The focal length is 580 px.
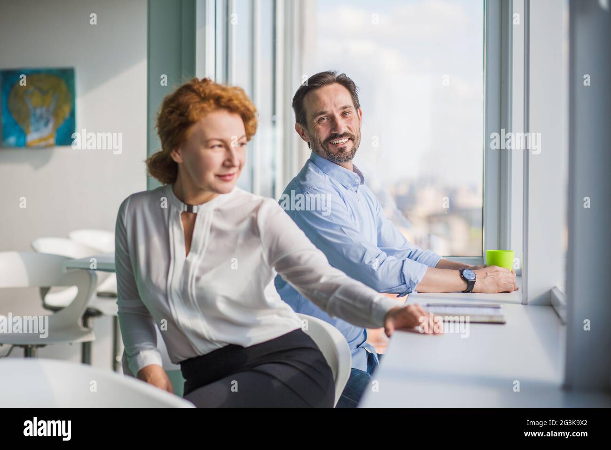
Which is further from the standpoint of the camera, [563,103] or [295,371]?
[563,103]

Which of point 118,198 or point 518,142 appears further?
point 118,198

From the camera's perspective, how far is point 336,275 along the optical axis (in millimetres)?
1135

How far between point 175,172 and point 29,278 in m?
1.66

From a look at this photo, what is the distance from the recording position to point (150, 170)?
140 cm

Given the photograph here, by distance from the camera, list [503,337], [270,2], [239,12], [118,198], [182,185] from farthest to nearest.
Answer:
[118,198], [270,2], [239,12], [182,185], [503,337]

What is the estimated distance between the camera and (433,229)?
277 cm

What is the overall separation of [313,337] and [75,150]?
347 cm

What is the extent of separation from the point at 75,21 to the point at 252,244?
12.1 feet

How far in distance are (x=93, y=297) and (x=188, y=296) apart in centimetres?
270

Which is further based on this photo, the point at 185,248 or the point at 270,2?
the point at 270,2

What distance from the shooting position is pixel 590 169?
789 millimetres

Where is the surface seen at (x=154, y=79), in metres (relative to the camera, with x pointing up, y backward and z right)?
(0.55, -2.17, -0.57)

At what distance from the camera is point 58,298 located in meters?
3.31

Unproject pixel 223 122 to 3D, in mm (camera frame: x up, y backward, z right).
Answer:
(231, -1296, -185)

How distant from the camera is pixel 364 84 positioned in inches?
128

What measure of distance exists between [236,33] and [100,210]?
7.14 feet

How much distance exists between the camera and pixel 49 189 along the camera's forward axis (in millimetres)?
4242

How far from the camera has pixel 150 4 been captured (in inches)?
85.3

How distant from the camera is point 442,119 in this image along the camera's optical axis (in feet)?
8.75

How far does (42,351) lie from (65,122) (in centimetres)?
171

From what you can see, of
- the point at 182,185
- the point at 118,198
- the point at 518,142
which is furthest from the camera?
the point at 118,198

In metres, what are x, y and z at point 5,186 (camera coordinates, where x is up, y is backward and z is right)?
(0.29, -4.30, -2.24)
